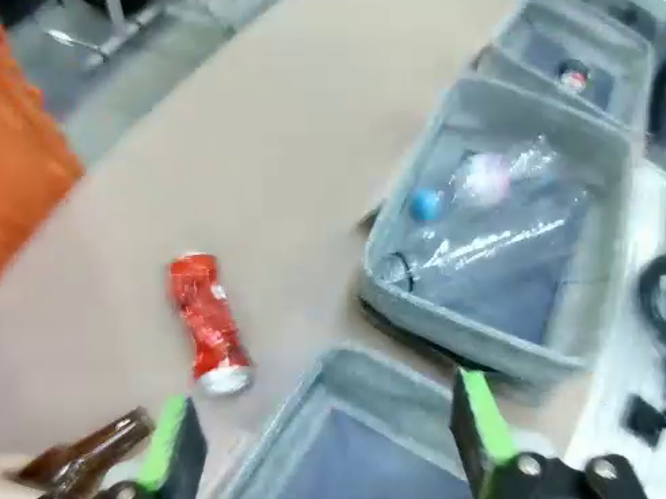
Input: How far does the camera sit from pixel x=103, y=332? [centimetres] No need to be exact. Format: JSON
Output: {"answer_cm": 44}
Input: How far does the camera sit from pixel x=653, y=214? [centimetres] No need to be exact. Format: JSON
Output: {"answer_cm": 76}
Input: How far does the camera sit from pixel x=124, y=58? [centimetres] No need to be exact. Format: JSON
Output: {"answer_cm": 196}
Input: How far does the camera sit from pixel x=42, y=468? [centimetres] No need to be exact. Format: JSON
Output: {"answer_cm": 32}
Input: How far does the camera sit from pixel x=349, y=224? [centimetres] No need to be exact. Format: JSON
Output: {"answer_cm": 52}
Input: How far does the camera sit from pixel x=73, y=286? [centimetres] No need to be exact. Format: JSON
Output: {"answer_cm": 46}
